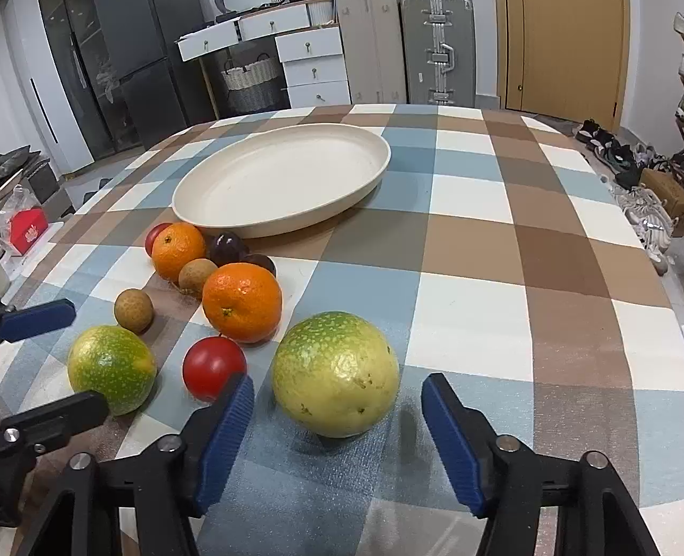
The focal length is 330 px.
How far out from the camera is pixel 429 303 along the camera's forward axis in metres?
0.193

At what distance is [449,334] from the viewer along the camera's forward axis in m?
0.175

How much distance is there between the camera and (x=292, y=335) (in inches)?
5.17

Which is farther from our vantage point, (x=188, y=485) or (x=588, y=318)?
(x=588, y=318)

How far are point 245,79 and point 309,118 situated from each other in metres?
1.803

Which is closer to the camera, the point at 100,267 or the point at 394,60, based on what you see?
the point at 100,267

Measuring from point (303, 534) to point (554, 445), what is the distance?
0.124 m

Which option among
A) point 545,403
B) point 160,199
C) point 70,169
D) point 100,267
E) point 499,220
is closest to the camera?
point 545,403

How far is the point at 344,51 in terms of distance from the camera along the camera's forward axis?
5.542ft

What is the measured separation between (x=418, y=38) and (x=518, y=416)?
6.838ft

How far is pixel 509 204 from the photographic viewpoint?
0.848 feet

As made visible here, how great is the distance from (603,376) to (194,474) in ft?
0.656

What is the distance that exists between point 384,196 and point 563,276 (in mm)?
165

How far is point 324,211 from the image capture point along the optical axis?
9.31 inches

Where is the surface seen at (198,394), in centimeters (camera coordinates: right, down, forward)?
(-7.2, 5.7, 14.5)

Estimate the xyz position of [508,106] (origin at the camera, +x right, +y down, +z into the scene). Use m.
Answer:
(1.341, -1.407, 2.134)

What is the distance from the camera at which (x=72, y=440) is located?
142 millimetres

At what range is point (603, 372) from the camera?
138 mm

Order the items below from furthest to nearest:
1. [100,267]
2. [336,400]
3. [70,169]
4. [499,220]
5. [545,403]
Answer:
[70,169]
[100,267]
[499,220]
[545,403]
[336,400]

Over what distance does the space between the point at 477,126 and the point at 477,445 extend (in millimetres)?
452

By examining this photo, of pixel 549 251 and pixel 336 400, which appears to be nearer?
pixel 336 400

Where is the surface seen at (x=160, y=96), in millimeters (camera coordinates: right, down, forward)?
(-1295, -1337, 1824)

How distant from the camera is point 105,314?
0.734 ft
